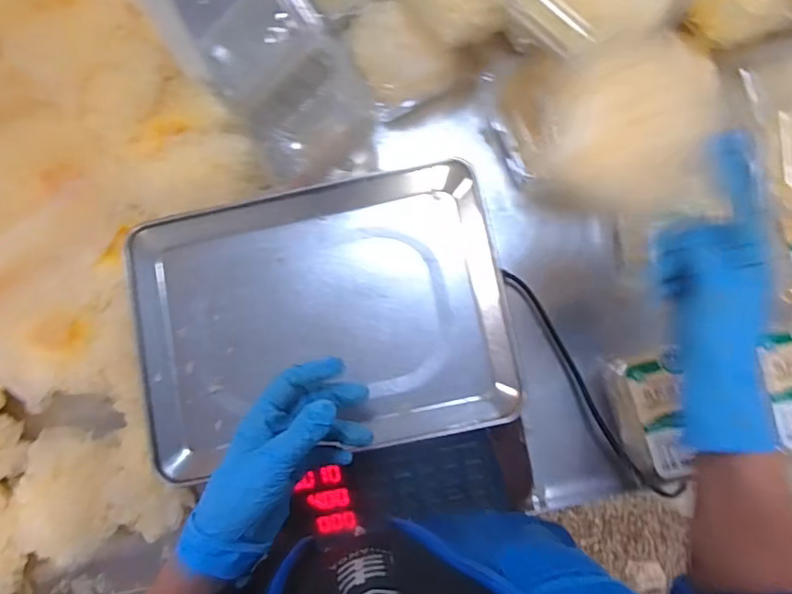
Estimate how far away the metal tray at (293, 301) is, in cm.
51.1
